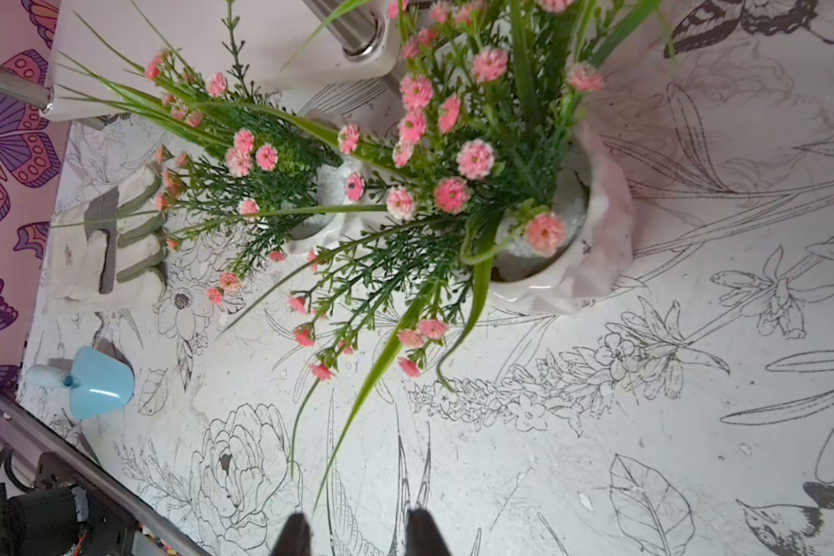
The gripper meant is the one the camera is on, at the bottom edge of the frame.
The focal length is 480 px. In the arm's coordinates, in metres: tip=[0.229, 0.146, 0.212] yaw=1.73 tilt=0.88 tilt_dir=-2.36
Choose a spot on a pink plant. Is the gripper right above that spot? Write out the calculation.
Pink plant: at (449, 194)
Going straight down, the gripper lands at: (576, 442)
Error right in the picture ≈ 0.000 m
Error up in the picture ≈ 0.084 m
Picture right, in the arm's axes = (cos(yaw), sin(yaw)) = (cos(1.73), sin(1.73)) = (-0.159, 0.987)
Picture up, in the arm's axes = (-sin(yaw), cos(yaw)) = (-0.987, -0.159)
Move = error right × picture right + error up × picture up = 0.000 × (-0.159, 0.987) + 0.084 × (-0.987, -0.159) = (-0.083, -0.013) m
New position = tip + move = (0.229, 0.146) + (-0.083, -0.013) = (0.146, 0.133) m
Distance to move = √((-0.083)² + (-0.013)²) = 0.084 m
Lined up (within 0.02 m)? 0.084 ≥ 0.02, so no
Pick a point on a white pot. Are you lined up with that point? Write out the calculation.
White pot: at (581, 273)
Going straight down, the gripper lands at: (576, 442)
Error right in the picture ≈ 0.021 m
Error up in the picture ≈ 0.074 m
Picture right, in the arm's axes = (cos(yaw), sin(yaw)) = (cos(1.73), sin(1.73)) = (-0.159, 0.987)
Picture up, in the arm's axes = (-sin(yaw), cos(yaw)) = (-0.987, -0.159)
Move = error right × picture right + error up × picture up = 0.021 × (-0.159, 0.987) + 0.074 × (-0.987, -0.159) = (-0.076, 0.009) m
New position = tip + move = (0.229, 0.146) + (-0.076, 0.009) = (0.153, 0.155) m
Distance to move = √((-0.076)² + 0.009²) = 0.077 m
Lined up (within 0.02 m)? 0.077 ≥ 0.02, so no
